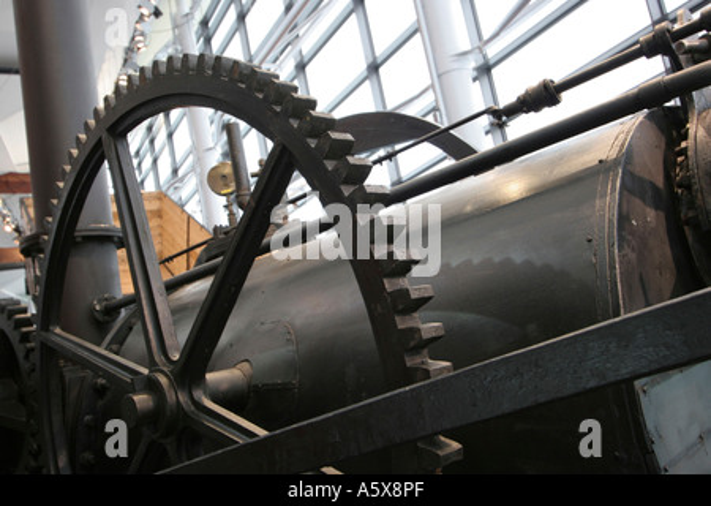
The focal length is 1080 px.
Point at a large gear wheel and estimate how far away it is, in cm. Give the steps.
Position in the image: (187, 356)
Opposite edges: (95, 470), (304, 97)
Size in pixels = √((304 - 95)² + (470 - 97)²) = 428 px
Real size ≈ 88.3 cm
Distance from the camera = focal length · real size / size in pixels = 1080 · 88.3 / 428 = 222.8 cm
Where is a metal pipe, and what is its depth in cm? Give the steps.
Position in the image: (239, 165)
Opposite edges: (233, 124), (245, 209)
Size in pixels = √((245 - 233)² + (209 - 124)²) = 86 px
Real size ≈ 26.4 cm
Distance from the camera = focal length · real size / size in pixels = 1080 · 26.4 / 86 = 331.5 cm
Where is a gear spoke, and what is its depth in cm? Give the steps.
Position in the image: (234, 264)
Opposite edges: (190, 381), (285, 151)
Size in pixels = √((285 - 190)² + (381 - 151)²) = 249 px
Real size ≈ 50.1 cm
Distance from the camera = focal length · real size / size in pixels = 1080 · 50.1 / 249 = 217.3 cm
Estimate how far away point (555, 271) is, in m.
1.949
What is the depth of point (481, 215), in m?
2.166
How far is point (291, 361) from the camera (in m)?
2.311
